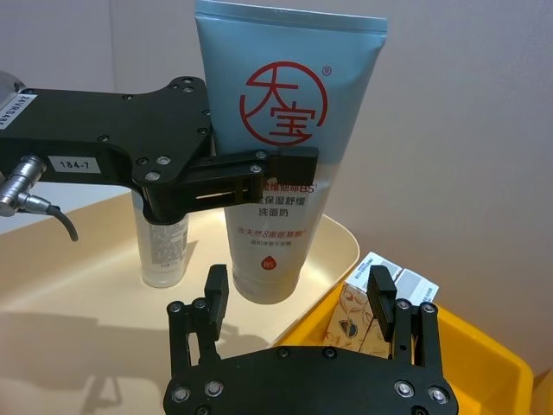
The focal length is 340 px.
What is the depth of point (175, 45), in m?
0.51
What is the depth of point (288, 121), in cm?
14.9
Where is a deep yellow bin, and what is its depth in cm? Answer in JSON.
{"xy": [490, 379], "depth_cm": 32.2}
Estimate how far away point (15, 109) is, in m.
0.15
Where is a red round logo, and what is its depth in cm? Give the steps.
Position in the image: (287, 92)
Opposite edges: (239, 103), (327, 103)
Size in pixels = 327 - 239 = 88 px
Real size ≈ 3.7 cm
Depth = focal length × real size / size in pixels = 340 × 3.7 / 88 = 14.3 cm
